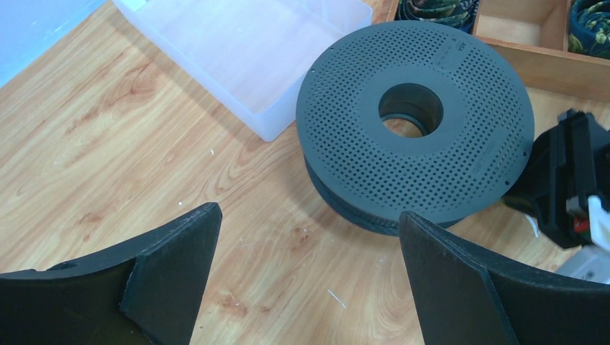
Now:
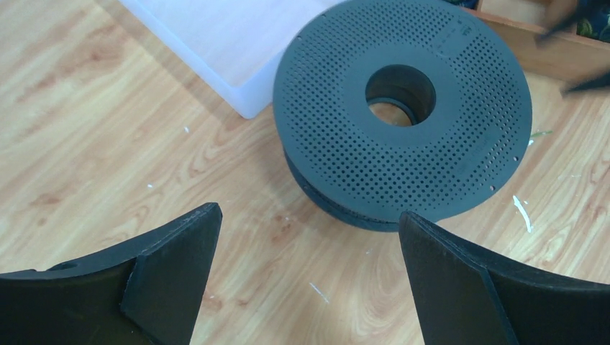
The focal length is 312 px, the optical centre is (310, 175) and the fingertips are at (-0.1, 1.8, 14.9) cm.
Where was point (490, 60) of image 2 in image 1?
[487, 69]
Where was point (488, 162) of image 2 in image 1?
[497, 164]
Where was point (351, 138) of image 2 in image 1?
[367, 149]
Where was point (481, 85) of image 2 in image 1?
[482, 93]
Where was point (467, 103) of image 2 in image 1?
[472, 110]
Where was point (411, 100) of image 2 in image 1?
[422, 114]
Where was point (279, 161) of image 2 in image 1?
[297, 177]
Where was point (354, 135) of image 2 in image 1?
[370, 147]
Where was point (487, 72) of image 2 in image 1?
[485, 80]
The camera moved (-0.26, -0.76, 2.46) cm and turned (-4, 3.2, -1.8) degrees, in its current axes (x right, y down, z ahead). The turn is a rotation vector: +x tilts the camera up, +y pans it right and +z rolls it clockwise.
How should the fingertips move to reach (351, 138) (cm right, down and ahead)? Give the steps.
Match in image 1: (367, 149)
Lens distortion: small
Corrected for the turn = (367, 149) rotated by (4, -3.2, 1.8) degrees = (351, 129)
Parallax in y = 129 - 138 = -9 px, too small to triangulate
Depth by eye ≈ 23.0 cm
Right of the camera = (x - centre x) * depth / focal length = (351 - 310) * 23.0 / 312 = 3.0 cm
Down from the camera = (y - centre y) * depth / focal length = (138 - 175) * 23.0 / 312 = -2.7 cm
Offset = (right, down, depth) - fingertips = (3.0, -2.7, 23.0) - (-0.1, 1.8, 14.9) = (3.1, -4.5, 8.1) cm
Is that point where the fingertips would close? no
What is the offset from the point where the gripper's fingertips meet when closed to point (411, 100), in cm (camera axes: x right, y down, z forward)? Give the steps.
Match in image 1: (422, 114)
Lens distortion: small
Corrected for the turn = (422, 114) rotated by (4, -3.2, 1.8) degrees = (406, 96)
Parallax in x = 406 - 411 = -5 px, too small to triangulate
Depth by eye ≈ 28.6 cm
Right of the camera = (x - centre x) * depth / focal length = (411 - 310) * 28.6 / 312 = 9.3 cm
Down from the camera = (y - centre y) * depth / focal length = (100 - 175) * 28.6 / 312 = -6.9 cm
Offset = (right, down, depth) - fingertips = (9.3, -6.9, 28.6) - (-0.1, 1.8, 14.9) = (9.4, -8.7, 13.7) cm
Is that point where the fingertips would close? no
